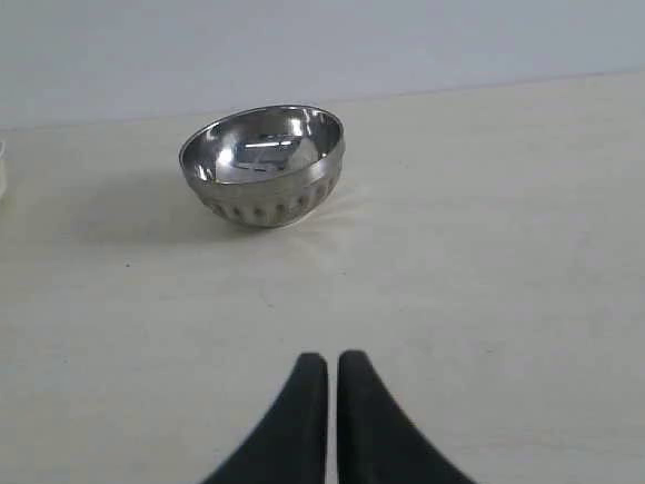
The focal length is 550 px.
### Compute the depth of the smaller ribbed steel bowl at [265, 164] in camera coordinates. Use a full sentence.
In camera coordinates, the smaller ribbed steel bowl at [265, 164] has a depth of 48.0 cm.

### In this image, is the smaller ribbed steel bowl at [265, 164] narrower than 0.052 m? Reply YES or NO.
NO

